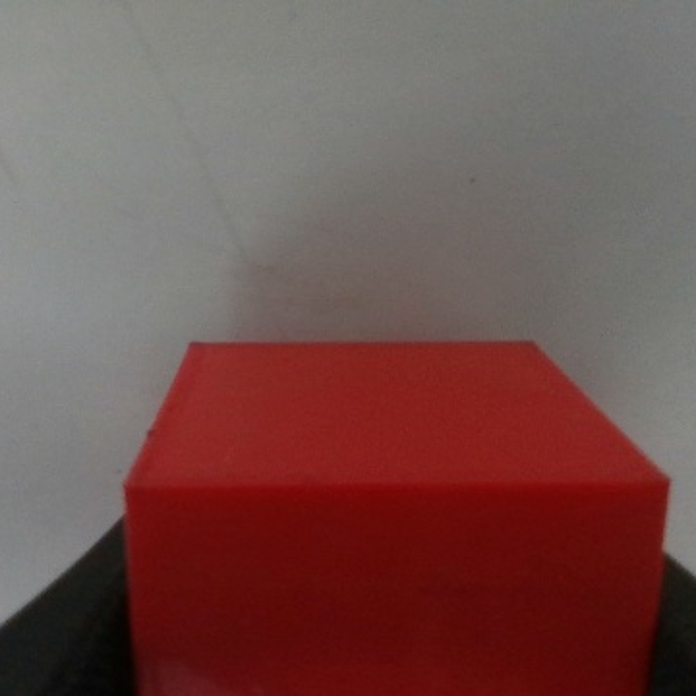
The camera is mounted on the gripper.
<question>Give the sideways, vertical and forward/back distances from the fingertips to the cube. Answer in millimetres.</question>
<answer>Right: 1 millimeter / up: 30 millimeters / back: 31 millimeters.</answer>
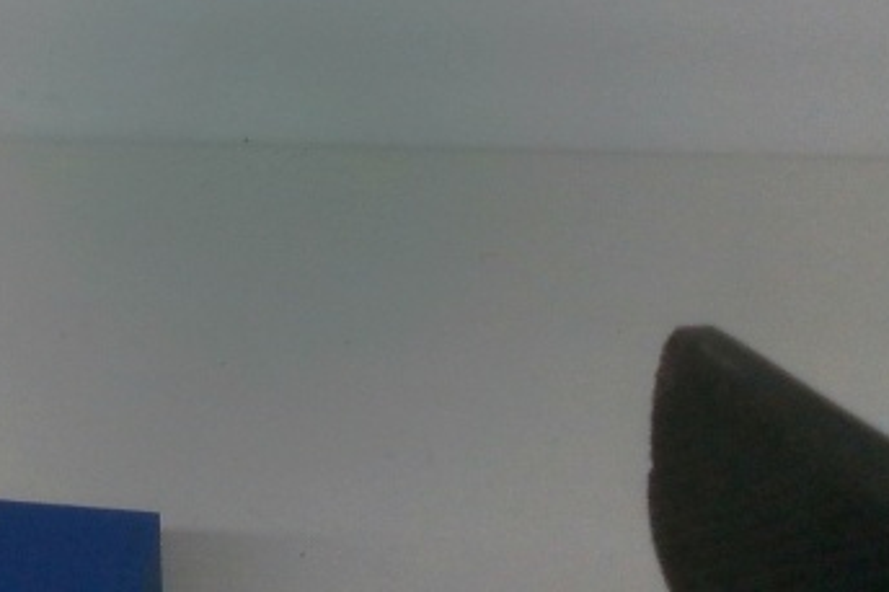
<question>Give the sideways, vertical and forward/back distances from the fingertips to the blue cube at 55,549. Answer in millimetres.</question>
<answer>Left: 57 millimeters / down: 140 millimeters / forward: 140 millimeters.</answer>
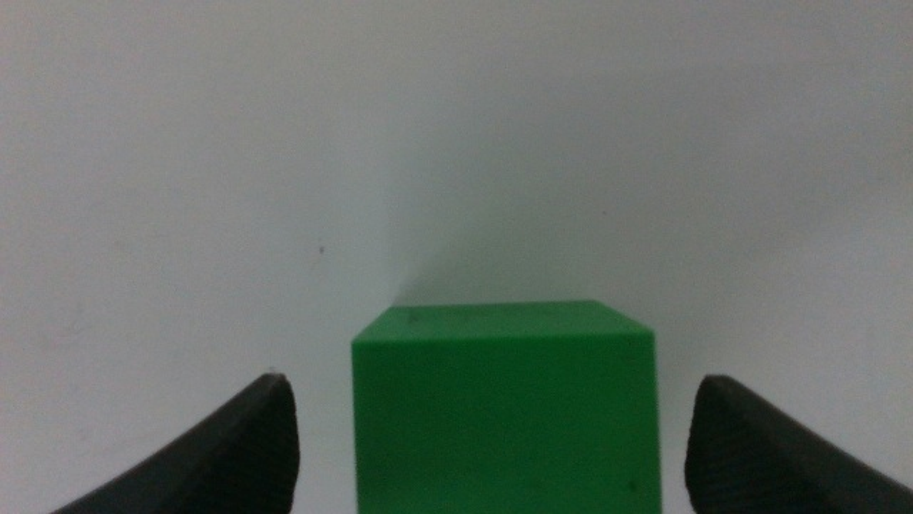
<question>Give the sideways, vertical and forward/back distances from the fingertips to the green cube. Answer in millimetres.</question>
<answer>Right: 2 millimeters / up: 14 millimeters / back: 13 millimeters.</answer>
